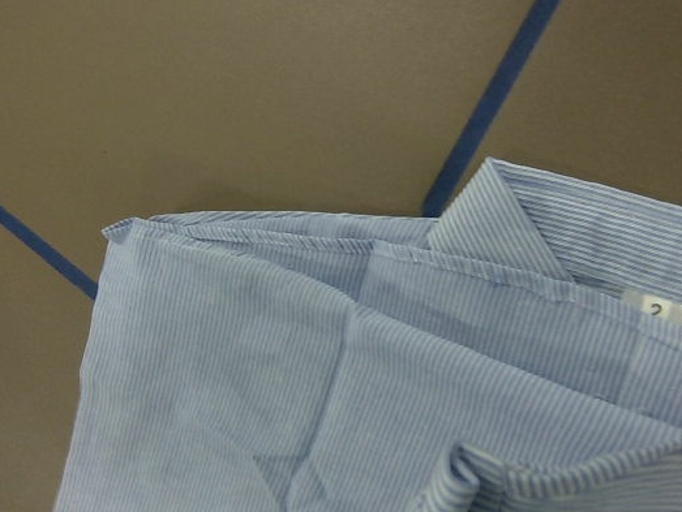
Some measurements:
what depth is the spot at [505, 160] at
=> 0.261 m
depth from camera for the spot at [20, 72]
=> 0.382 m
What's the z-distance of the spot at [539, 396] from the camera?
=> 0.243 m
